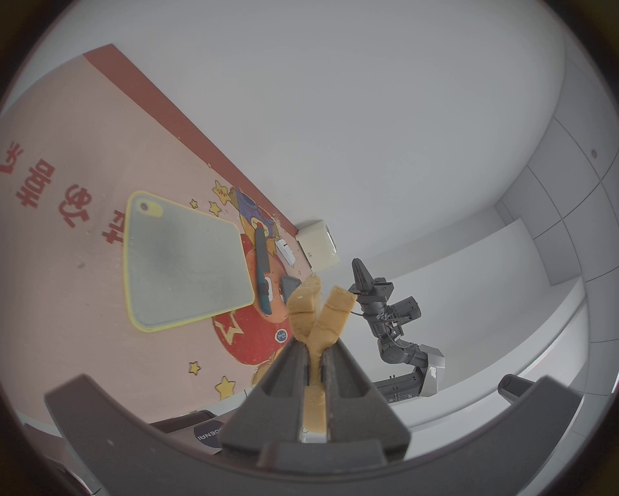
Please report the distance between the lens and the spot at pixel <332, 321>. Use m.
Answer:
roughly 0.072 metres
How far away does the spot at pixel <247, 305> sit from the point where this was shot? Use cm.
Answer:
roughly 31.5 centimetres
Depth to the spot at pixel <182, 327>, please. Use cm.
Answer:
roughly 17.3 centimetres
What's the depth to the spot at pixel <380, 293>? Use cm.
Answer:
roughly 40.8 centimetres
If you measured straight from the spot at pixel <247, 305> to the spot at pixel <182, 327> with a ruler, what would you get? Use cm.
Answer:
roughly 14.7 centimetres
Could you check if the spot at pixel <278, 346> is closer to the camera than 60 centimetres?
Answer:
yes
